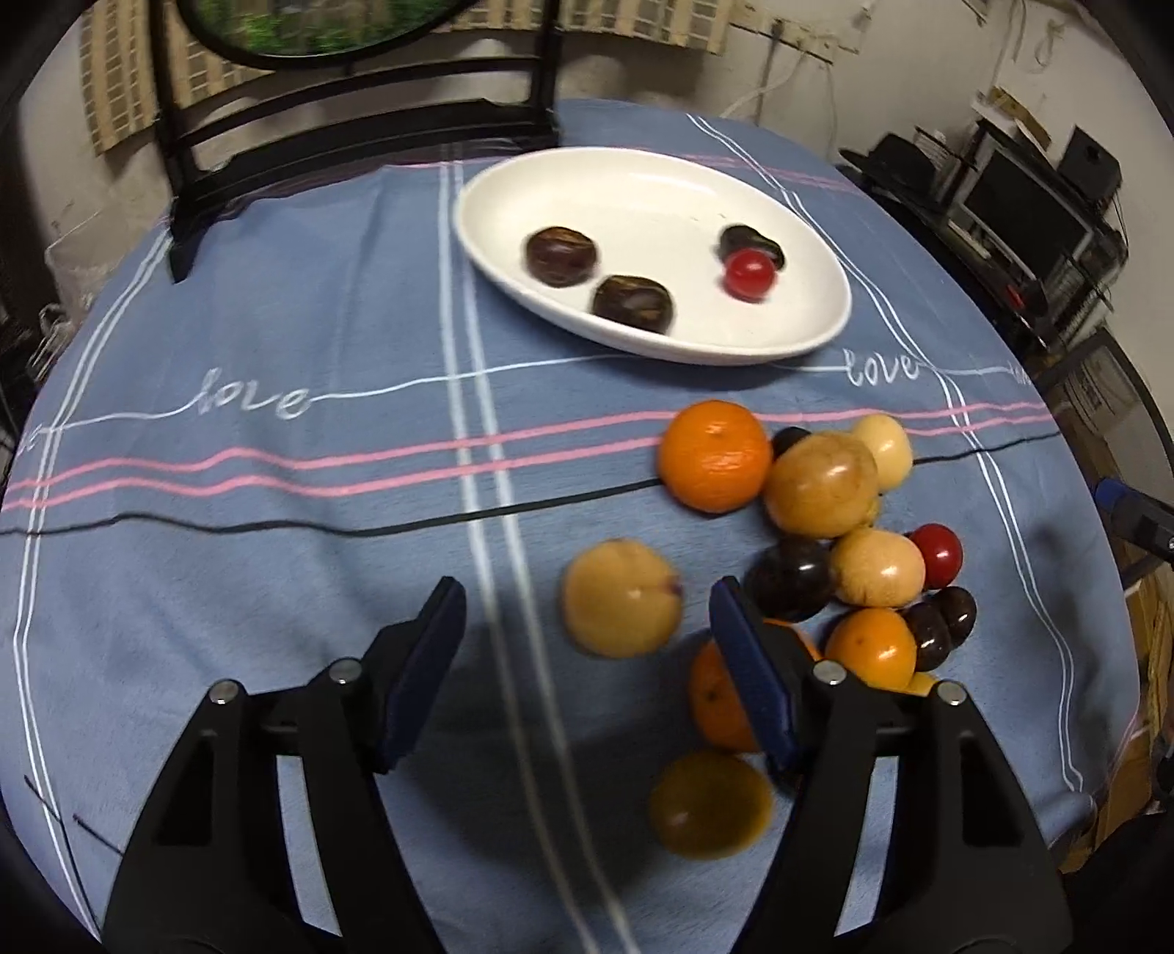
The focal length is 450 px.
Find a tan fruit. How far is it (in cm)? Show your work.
Pixel: (621, 591)
Opposite edges: (562, 602), (681, 594)
Size in pixels = √((681 - 562)² + (602 - 594)²) = 119 px
True size ≈ 3.9 cm
Depth = focal length · true size / size in pixels = 450 · 3.9 / 119 = 14.7 cm
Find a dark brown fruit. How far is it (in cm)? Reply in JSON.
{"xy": [560, 256], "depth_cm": 22.2}
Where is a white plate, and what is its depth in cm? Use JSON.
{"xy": [654, 213], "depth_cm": 30.1}
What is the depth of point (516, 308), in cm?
23.1
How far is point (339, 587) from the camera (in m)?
0.144
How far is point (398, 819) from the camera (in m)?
0.104
